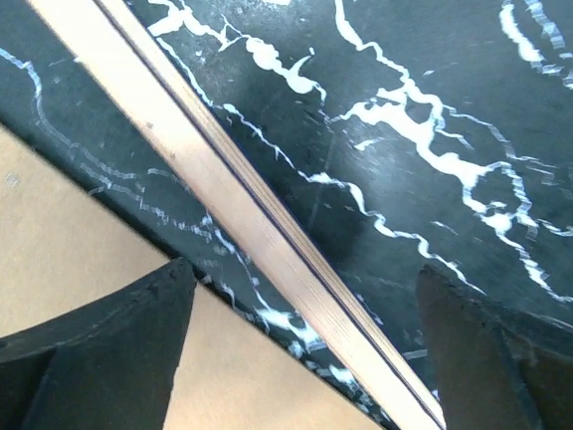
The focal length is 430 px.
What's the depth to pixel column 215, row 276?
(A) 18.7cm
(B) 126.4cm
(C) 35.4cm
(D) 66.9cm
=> (A) 18.7cm
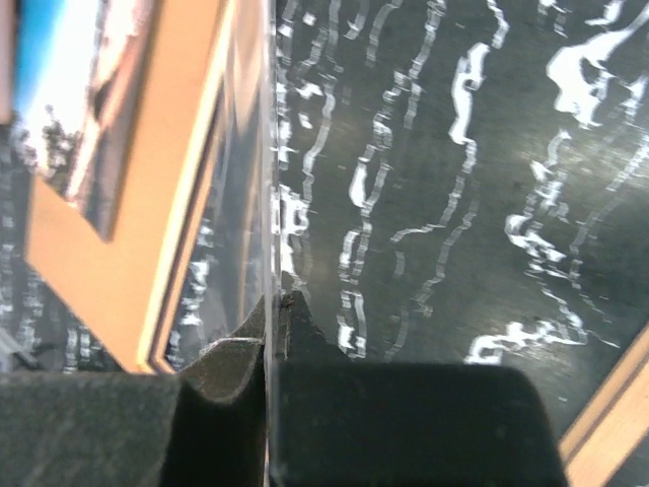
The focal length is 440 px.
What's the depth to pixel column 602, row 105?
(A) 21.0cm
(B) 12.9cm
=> (A) 21.0cm
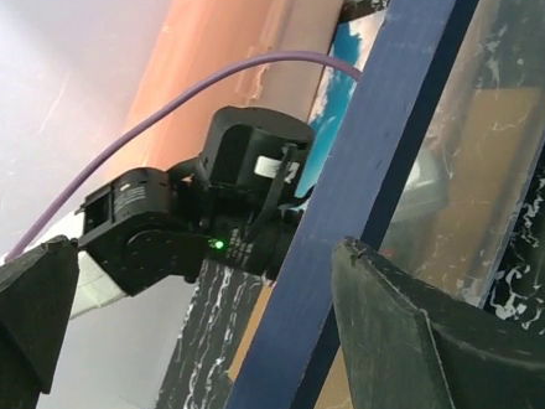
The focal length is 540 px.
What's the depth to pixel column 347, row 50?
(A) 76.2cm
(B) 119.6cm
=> (A) 76.2cm
